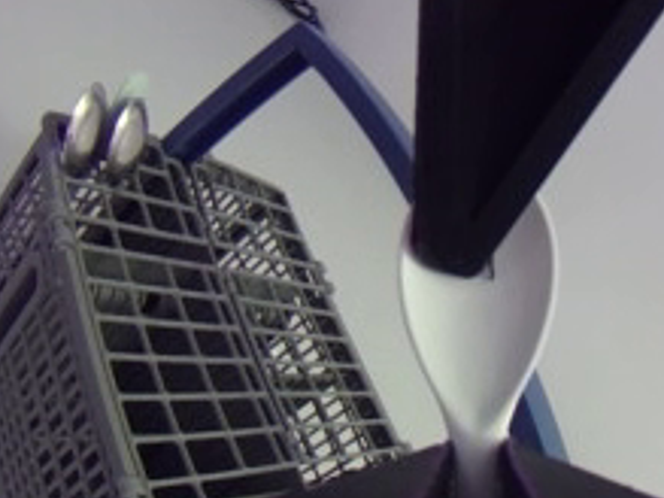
> Does the spoon at (474, 320) or the spot at pixel (623, 126) sit farther from the camera?
The spot at pixel (623, 126)
> Is the spot at pixel (174, 113) nearer to the camera than the spot at pixel (659, 256), or the other way round?
The spot at pixel (174, 113)
> Am I right that the spot at pixel (356, 417) is closer to the camera than the spot at pixel (362, 201), or not? Write 1 for yes and 0 for no.
1
> Quick sanity check: the spot at pixel (526, 305) more than 65 millimetres out from the camera? Write 1 for yes and 0 for no.
1
> Can you tell how far the spot at pixel (453, 384) is from the camera? A rough figure will do. Say it as you would aloud.
One hundred six millimetres
> The spot at pixel (526, 305) is how far from the spoon at (474, 320)? A rough figure will do. Say it as you would aloud.
Nine millimetres
> How far is the spot at pixel (174, 113) away from the spot at pixel (356, 417)? A rough figure will do. Say it as you would aloud.
Three hundred seventy-eight millimetres
